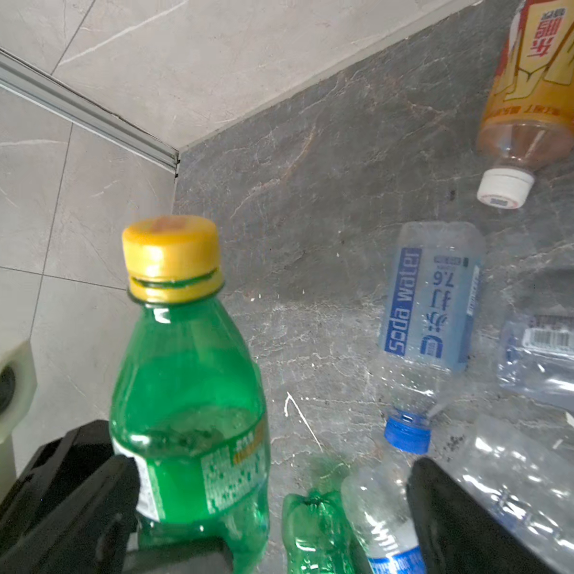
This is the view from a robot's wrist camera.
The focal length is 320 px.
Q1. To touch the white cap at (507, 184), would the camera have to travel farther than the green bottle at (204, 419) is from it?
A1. yes

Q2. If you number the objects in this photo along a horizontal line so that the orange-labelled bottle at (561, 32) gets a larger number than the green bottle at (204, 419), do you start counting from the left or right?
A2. left

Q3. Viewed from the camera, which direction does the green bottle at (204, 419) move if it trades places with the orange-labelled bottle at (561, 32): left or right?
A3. right

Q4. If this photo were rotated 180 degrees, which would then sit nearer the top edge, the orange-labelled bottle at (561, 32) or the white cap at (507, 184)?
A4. the white cap

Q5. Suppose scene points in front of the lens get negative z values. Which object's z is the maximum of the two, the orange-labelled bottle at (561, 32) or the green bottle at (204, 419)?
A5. the green bottle

